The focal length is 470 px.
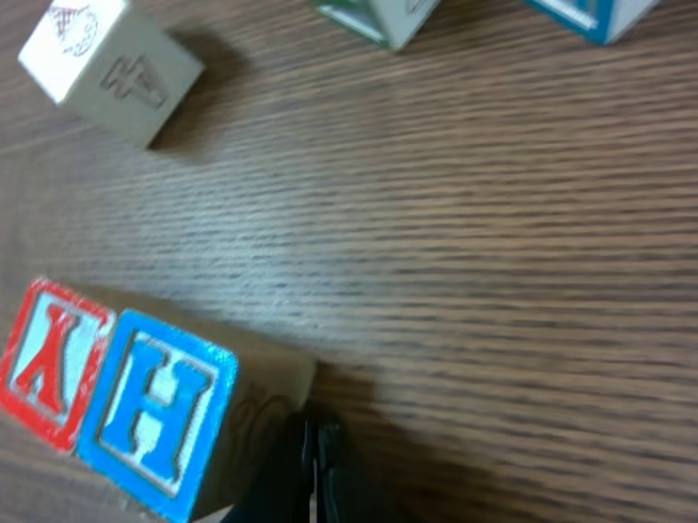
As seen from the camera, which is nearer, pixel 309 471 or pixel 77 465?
pixel 309 471

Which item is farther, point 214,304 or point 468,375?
point 214,304

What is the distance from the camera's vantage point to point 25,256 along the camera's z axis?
5.90 inches

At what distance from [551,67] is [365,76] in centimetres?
4.0

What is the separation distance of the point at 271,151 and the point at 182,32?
0.187 feet

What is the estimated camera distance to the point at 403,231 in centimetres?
10.2

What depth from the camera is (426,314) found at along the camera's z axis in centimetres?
9.7

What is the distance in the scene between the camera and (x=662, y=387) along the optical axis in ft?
0.264

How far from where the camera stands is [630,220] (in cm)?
8.7

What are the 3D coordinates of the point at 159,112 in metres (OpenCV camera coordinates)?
(-0.054, -0.042, 0.130)

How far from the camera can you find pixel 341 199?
0.358 ft

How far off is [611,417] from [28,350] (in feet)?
0.375

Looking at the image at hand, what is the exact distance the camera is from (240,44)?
0.130 meters

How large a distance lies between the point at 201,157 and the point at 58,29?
0.047 meters

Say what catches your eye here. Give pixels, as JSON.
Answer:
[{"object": "green-edged cube", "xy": [378, 16]}, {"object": "blue-edged cube", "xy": [589, 13]}]

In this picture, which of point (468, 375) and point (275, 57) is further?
point (275, 57)

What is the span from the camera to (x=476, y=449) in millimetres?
89

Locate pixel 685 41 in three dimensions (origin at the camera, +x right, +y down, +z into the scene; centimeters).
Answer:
(6.1, -4.0, 8.9)
